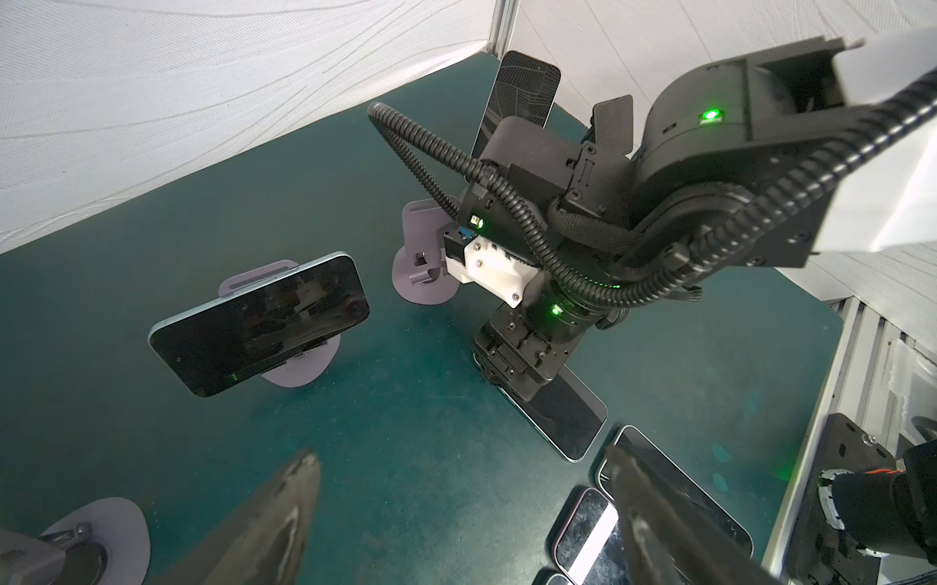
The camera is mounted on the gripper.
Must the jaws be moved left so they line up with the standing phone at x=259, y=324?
Yes
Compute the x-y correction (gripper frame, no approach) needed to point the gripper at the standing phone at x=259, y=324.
15.8 cm left, 5.9 cm down
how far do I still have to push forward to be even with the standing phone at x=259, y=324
15.9 cm
